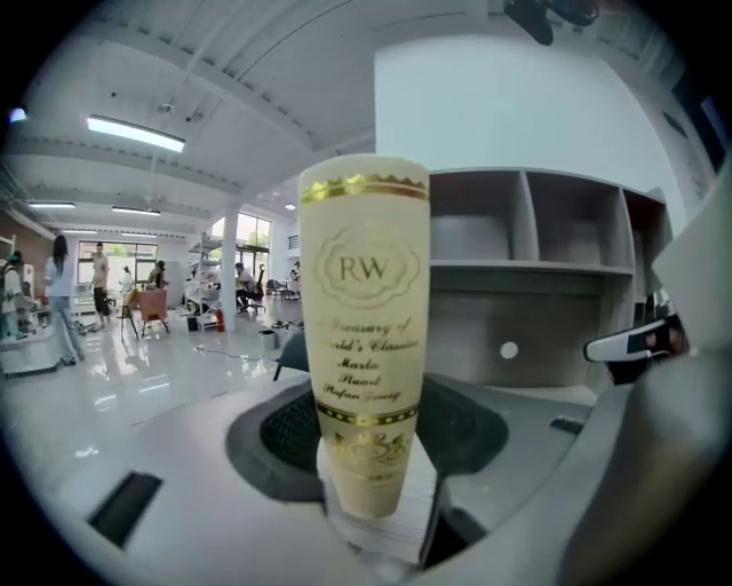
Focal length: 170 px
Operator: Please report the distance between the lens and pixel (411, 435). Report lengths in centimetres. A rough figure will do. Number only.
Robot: 7
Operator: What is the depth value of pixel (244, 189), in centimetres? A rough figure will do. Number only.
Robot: 256
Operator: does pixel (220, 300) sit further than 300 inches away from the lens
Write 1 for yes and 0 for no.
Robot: 0
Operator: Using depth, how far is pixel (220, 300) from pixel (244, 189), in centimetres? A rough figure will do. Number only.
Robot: 227
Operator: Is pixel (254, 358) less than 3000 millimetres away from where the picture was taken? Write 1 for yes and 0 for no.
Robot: 1
